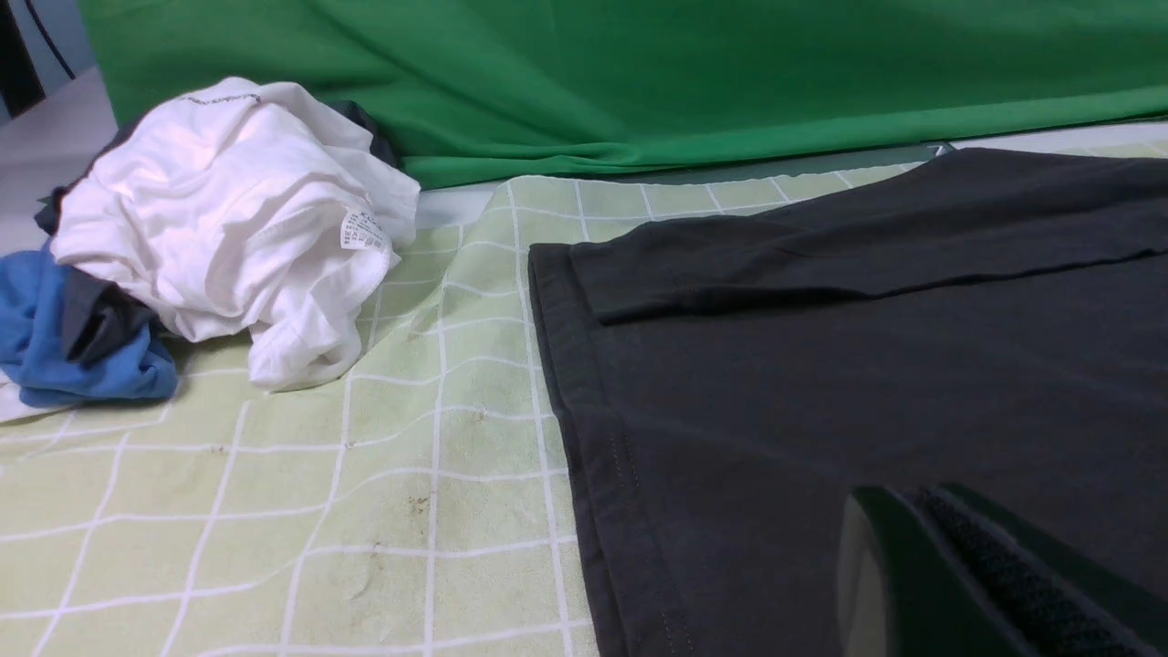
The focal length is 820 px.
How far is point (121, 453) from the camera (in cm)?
37.3
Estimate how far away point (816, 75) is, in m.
0.626
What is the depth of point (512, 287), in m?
0.483
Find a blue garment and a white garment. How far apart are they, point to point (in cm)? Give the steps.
Blue garment: pixel (135, 375), depth ≈ 39.8 cm
White garment: pixel (241, 213), depth ≈ 43.3 cm
Offset in the image plane ≈ 9.1 cm
Depth offset = 43.3 - 39.8 = 3.5 cm
Straight-line distance = √(offset in the image plane² + depth offset²) = √(9.1² + 3.5²) = 9.7 cm
